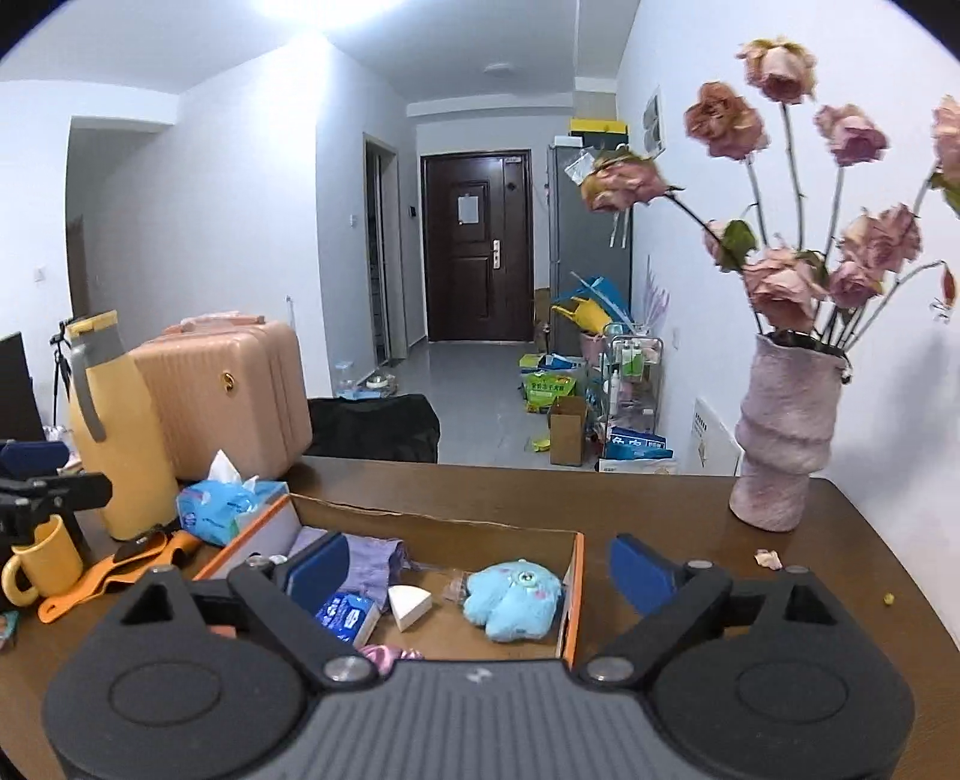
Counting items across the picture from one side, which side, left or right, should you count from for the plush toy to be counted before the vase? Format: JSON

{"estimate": "left"}

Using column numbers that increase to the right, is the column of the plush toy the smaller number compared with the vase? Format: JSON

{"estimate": "yes"}

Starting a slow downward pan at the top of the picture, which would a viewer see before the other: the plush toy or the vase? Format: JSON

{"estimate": "the vase"}

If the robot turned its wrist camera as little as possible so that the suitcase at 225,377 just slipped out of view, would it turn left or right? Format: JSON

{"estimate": "right"}

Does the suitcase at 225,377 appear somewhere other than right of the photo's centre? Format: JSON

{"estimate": "yes"}

